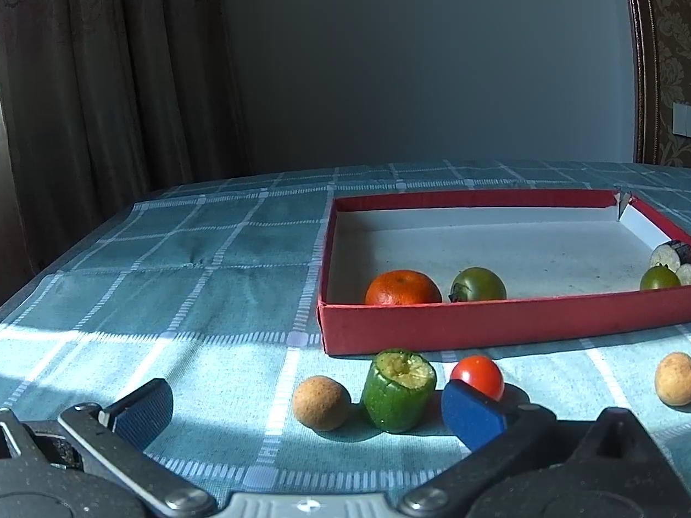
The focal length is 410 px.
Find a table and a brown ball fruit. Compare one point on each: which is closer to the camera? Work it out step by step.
Table: pixel (209, 286), depth ≈ 32.8 cm
Brown ball fruit: pixel (320, 404), depth ≈ 17.5 cm
Depths: 17.5 < 32.8
Closer: brown ball fruit
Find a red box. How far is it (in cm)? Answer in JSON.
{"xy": [511, 324], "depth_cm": 20.8}
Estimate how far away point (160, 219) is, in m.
0.523
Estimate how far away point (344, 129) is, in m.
1.220
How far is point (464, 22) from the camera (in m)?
0.940
